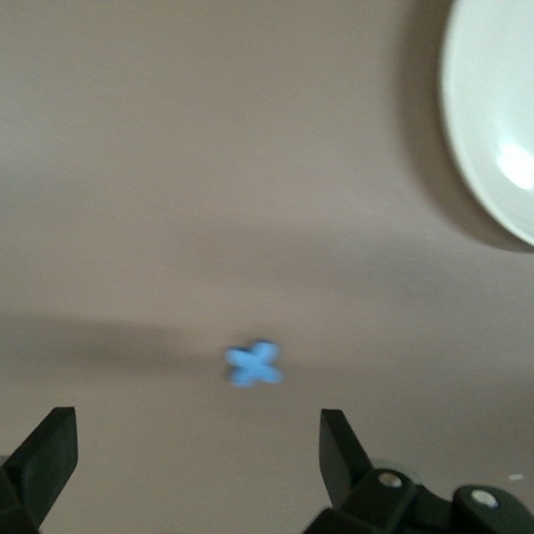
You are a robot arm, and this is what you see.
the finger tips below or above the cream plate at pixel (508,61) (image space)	Below.
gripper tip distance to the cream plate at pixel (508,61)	9 inches.
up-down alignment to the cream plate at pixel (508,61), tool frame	Up 6 inches.
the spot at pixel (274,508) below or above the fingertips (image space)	Below.
